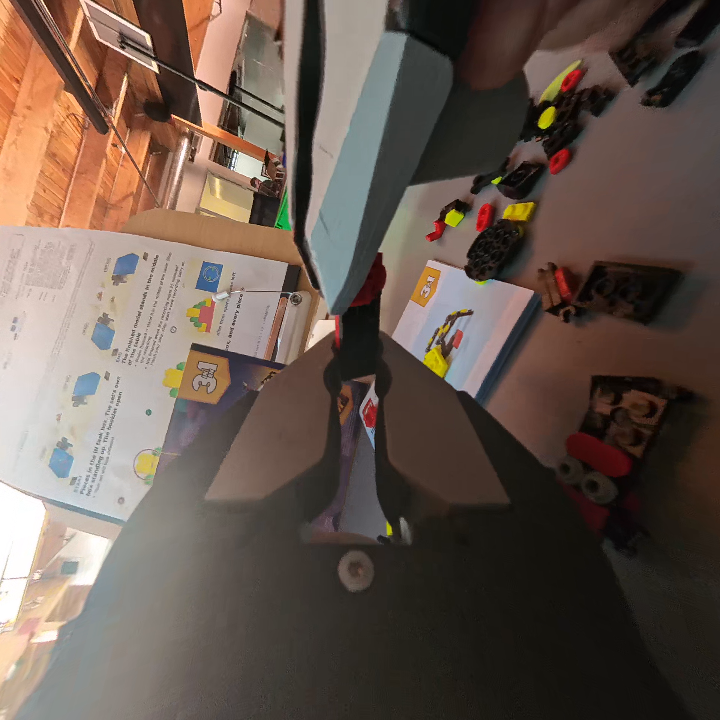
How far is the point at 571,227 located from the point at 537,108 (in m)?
0.07

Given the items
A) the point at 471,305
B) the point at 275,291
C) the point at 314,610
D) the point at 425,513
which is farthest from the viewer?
the point at 275,291

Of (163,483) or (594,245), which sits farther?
(594,245)

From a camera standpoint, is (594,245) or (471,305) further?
(471,305)

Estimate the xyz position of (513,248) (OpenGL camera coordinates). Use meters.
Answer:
(0.073, 0.053, -0.144)

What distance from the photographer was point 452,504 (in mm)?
63

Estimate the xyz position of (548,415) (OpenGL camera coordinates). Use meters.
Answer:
(0.071, -0.021, -0.113)

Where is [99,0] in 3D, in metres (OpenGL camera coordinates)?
(-3.187, 4.401, -3.702)

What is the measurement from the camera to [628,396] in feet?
0.28

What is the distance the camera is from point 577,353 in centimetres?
10.9

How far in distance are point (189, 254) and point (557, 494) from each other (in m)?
0.37

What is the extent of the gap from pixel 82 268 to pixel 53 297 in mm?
51

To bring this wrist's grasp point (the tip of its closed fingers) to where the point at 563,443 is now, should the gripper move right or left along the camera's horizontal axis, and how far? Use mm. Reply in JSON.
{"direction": "right", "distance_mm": 72}

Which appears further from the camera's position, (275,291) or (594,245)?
(275,291)

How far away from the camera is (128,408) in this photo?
30.5 centimetres

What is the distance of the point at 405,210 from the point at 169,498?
28.8 centimetres

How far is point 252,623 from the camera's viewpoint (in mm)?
44

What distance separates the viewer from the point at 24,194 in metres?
3.17

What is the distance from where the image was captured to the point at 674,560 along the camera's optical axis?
75mm

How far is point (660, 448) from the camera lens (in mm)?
82

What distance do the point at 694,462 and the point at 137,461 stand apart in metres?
0.38

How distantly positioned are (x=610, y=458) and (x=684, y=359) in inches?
1.33

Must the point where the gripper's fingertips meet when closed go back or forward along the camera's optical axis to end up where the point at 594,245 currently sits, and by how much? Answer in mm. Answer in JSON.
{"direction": "back", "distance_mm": 40}

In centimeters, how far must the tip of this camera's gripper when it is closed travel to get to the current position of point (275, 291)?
18.3

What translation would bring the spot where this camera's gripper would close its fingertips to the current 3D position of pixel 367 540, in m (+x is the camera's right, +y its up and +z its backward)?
(0.005, -0.136, -0.050)

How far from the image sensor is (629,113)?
0.368 ft

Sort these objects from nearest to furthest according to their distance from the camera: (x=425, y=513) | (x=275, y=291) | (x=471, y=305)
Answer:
(x=425, y=513) → (x=471, y=305) → (x=275, y=291)
